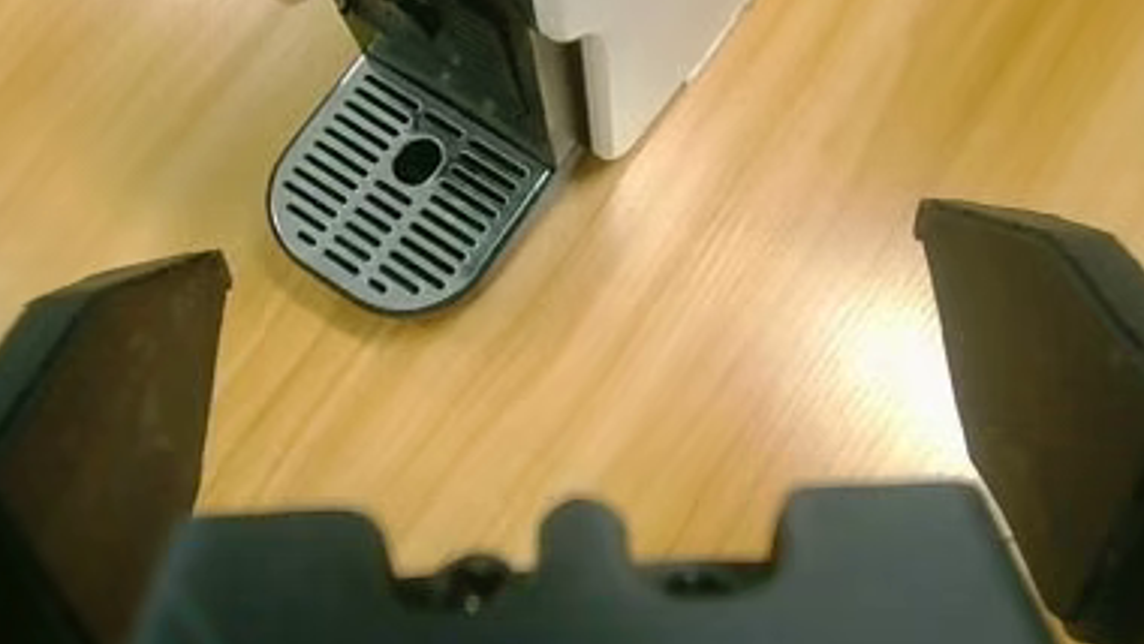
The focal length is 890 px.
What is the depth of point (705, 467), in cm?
30.2
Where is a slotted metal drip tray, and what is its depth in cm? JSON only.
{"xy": [395, 200], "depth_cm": 30.8}
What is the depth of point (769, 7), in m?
0.343
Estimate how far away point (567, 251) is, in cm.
32.4
